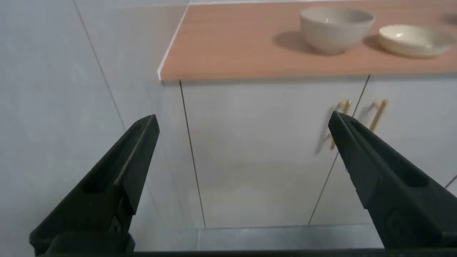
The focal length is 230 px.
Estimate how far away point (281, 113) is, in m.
0.515
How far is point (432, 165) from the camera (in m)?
0.667
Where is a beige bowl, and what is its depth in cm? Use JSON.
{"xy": [335, 27], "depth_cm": 41.6}
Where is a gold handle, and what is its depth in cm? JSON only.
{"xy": [380, 106], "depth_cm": 51.6}
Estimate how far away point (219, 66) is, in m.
0.428
